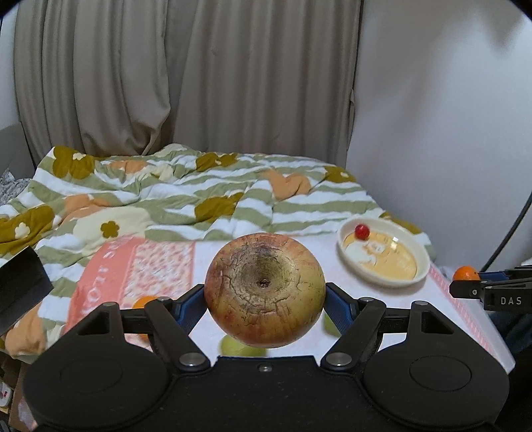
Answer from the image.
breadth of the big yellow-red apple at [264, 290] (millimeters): 65
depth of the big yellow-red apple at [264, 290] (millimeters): 121
